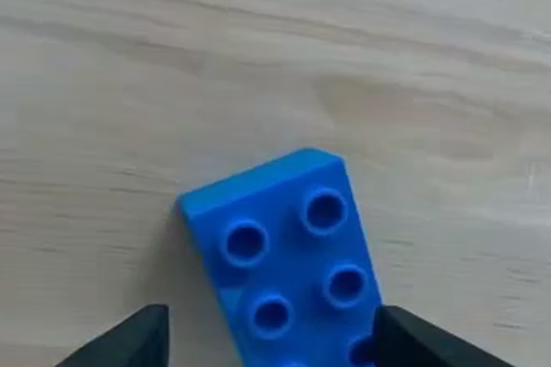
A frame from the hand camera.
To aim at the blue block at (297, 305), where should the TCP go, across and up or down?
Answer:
0.3 centimetres to the right and 0.6 centimetres up
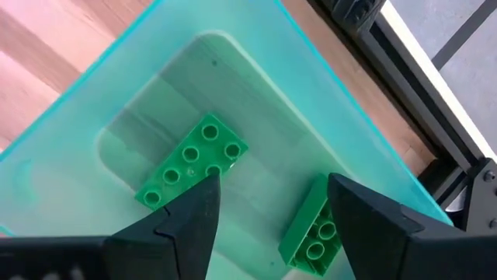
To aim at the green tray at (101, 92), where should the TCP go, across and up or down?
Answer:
9.9 centimetres to the left and 3.1 centimetres up
